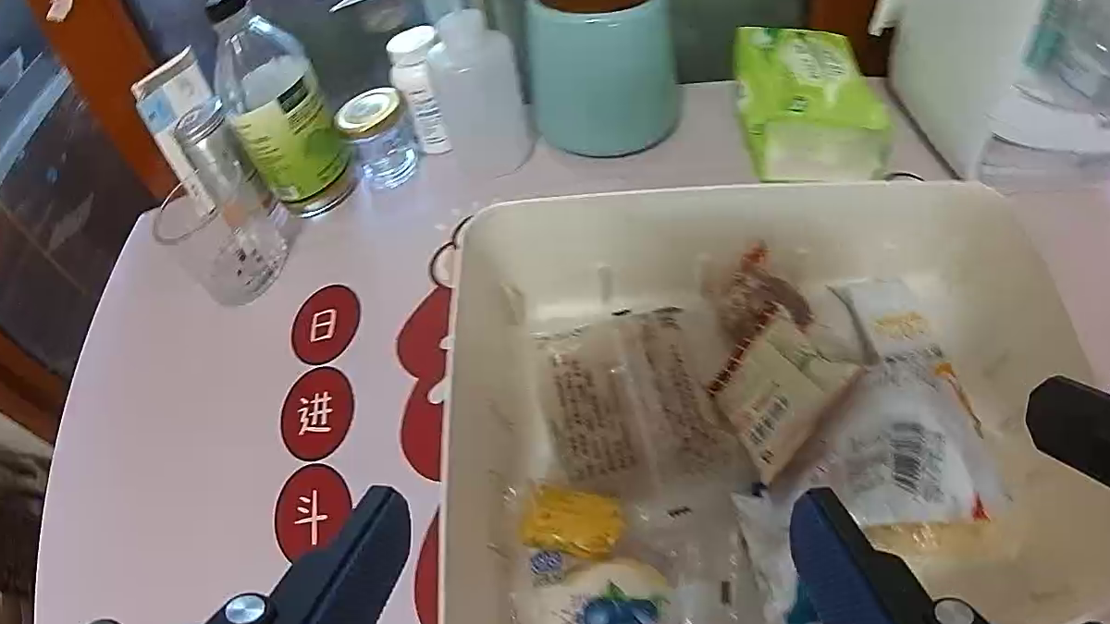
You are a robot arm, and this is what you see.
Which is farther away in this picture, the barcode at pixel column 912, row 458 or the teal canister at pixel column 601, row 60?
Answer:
The teal canister
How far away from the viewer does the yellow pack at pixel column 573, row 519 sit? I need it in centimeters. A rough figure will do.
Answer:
24 cm
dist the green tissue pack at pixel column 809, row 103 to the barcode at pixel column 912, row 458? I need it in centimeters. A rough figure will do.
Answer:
25 cm
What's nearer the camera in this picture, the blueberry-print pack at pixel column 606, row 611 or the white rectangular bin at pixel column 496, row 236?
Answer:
The blueberry-print pack
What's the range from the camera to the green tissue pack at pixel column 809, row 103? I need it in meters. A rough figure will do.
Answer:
0.34 m
